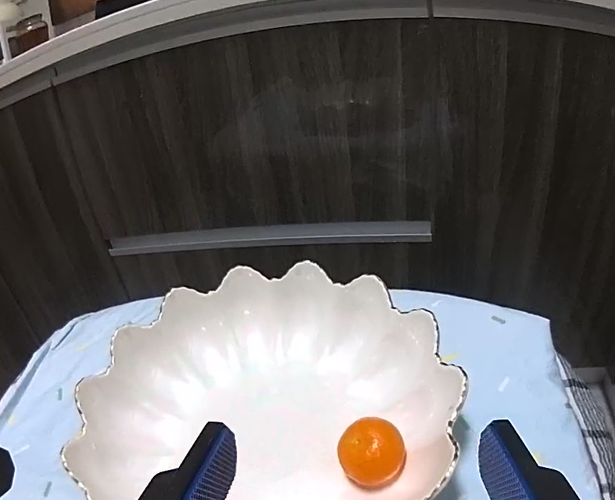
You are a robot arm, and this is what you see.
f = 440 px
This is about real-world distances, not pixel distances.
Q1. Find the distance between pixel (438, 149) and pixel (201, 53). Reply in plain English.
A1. The estimated distance from pixel (201, 53) to pixel (438, 149) is 0.355 metres.

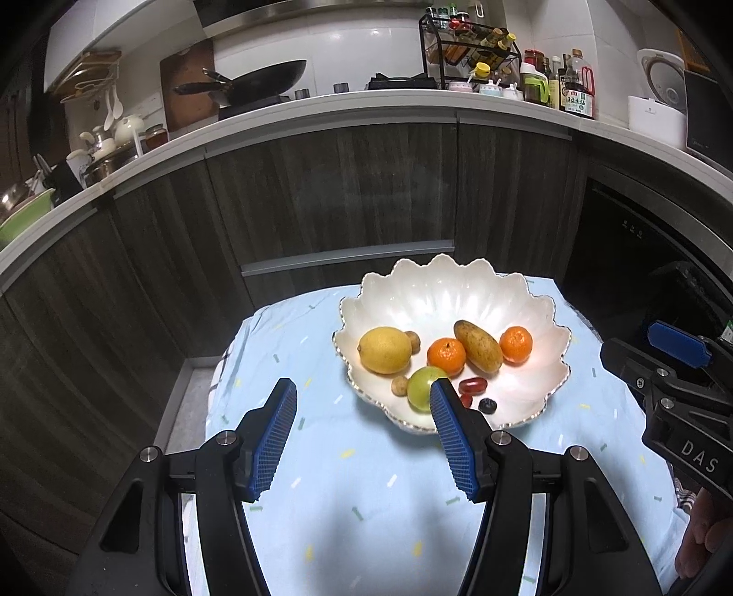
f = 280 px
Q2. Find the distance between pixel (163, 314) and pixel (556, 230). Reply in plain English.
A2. The estimated distance from pixel (556, 230) to pixel (163, 314) is 1.285 metres.

